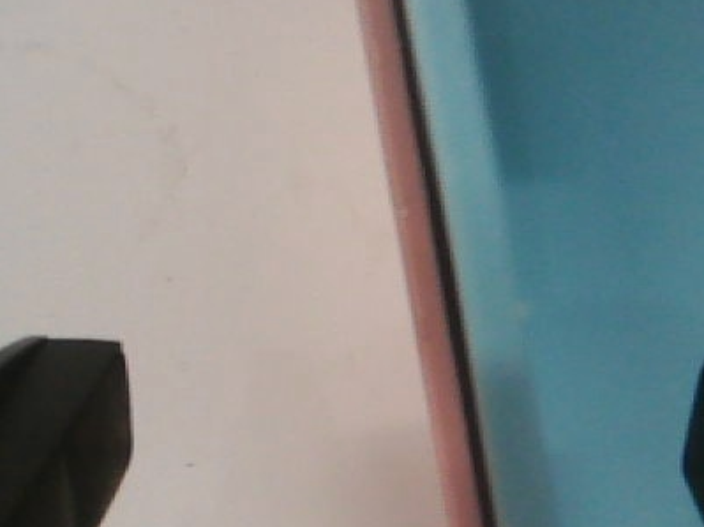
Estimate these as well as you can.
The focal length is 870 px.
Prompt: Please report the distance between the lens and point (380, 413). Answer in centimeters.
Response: ~25.4 centimeters.

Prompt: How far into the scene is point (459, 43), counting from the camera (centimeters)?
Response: ~10.8 centimeters.

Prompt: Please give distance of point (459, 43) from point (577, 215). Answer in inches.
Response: ~4.6 inches.

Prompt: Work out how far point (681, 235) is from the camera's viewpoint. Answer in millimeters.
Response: ~190 millimeters.

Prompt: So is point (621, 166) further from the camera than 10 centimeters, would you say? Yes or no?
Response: Yes.

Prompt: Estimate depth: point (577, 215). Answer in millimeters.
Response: ~214 millimeters.

